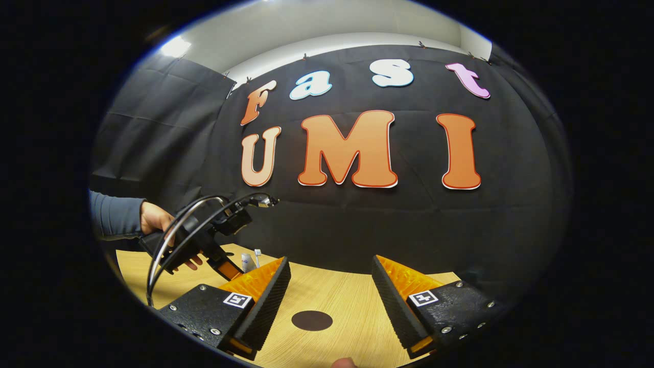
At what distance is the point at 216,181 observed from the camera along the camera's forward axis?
2.792ft

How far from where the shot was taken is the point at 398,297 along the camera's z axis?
0.231ft

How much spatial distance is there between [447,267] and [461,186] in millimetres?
333

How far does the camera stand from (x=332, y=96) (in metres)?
0.61

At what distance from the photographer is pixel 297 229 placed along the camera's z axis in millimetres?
641

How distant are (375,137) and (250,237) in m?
0.76

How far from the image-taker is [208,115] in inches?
32.82

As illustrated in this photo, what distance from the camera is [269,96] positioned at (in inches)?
30.88

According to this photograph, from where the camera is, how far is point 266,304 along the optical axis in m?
0.07

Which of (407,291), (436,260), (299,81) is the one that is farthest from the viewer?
(299,81)

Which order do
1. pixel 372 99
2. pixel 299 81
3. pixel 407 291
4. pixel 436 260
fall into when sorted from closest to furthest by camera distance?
pixel 407 291
pixel 436 260
pixel 372 99
pixel 299 81

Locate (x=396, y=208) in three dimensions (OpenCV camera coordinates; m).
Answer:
(0.219, 0.071, 0.495)

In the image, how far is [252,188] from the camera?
769mm

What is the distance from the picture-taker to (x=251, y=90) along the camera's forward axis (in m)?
0.88

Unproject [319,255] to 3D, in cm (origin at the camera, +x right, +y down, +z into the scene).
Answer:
(-3.7, 29.7, 59.9)

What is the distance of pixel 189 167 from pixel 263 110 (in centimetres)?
66.4

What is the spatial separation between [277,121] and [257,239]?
666 mm

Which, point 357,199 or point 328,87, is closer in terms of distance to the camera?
point 357,199

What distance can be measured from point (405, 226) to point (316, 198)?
1.114ft

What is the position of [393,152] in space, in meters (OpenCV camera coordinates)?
(0.210, -0.135, 0.496)

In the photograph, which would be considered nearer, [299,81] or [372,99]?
[372,99]

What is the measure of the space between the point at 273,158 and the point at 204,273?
619mm

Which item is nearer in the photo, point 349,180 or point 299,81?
point 349,180
